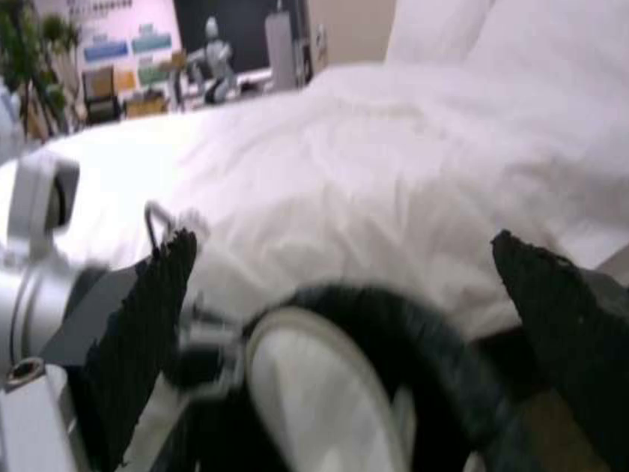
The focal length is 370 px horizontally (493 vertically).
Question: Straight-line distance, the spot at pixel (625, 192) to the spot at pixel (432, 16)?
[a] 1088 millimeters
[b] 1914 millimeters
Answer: a

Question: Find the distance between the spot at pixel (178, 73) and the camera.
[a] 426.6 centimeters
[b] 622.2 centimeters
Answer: a

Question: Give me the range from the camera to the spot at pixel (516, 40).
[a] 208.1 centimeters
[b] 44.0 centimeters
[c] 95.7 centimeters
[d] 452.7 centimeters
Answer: c

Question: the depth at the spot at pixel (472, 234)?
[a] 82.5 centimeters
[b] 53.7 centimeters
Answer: b

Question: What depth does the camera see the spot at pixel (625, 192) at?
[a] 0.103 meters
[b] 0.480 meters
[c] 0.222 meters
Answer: b

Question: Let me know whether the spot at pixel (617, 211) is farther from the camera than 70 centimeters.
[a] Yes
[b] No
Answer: b

